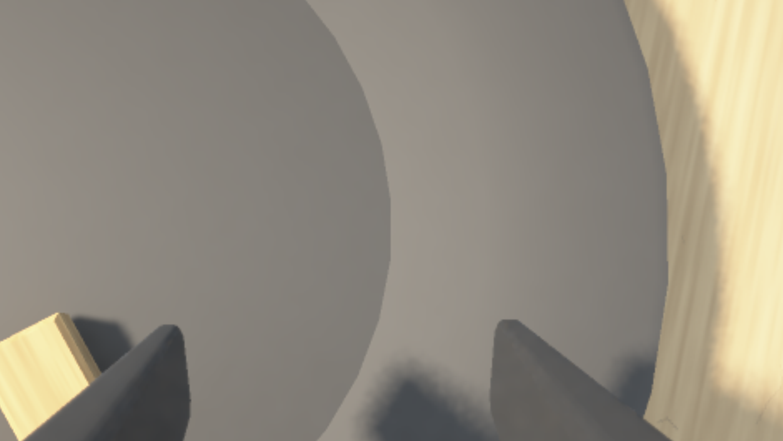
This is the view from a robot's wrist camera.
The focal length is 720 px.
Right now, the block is 62 mm from the gripper tips.
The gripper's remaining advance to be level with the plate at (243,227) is 47 mm.
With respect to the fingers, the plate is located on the left.
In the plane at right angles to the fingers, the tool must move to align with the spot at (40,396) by 58 mm to the left and 15 mm down.
